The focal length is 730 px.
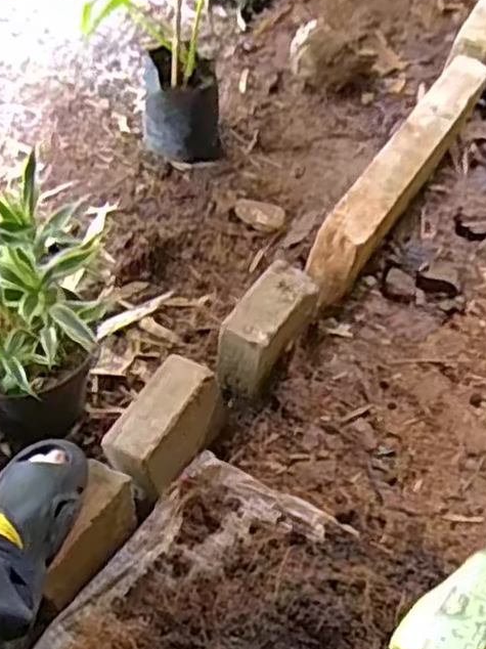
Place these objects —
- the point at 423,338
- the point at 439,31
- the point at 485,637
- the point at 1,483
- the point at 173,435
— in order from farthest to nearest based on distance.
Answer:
the point at 439,31, the point at 423,338, the point at 173,435, the point at 1,483, the point at 485,637

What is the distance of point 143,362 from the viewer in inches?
49.25

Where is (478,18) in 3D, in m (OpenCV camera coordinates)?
(0.493, -0.636, 1.707)

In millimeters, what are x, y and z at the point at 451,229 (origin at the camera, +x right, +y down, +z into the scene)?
(402, -175, 1507)

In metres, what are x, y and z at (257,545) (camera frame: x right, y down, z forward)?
(0.020, 0.317, 1.019)

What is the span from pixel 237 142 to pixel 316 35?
1.082ft

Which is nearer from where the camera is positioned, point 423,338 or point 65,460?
point 65,460

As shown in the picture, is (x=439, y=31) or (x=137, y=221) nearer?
(x=137, y=221)

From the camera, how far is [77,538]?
878mm

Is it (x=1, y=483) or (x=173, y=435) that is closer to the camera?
(x=1, y=483)

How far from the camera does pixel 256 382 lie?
1.158 metres

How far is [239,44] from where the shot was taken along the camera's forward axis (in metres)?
1.871

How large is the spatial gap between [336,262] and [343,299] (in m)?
0.099

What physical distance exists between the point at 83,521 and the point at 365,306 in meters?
0.684

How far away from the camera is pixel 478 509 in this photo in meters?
1.111

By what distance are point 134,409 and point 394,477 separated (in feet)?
1.385

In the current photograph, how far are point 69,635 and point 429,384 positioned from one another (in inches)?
28.45

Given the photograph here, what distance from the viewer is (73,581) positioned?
0.889 metres

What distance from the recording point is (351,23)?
201.6 centimetres

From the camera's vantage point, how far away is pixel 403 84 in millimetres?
1827

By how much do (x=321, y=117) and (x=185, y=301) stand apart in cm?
63.5

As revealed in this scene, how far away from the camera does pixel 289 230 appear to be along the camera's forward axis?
148.9 cm

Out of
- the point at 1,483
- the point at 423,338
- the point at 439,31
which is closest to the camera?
the point at 1,483
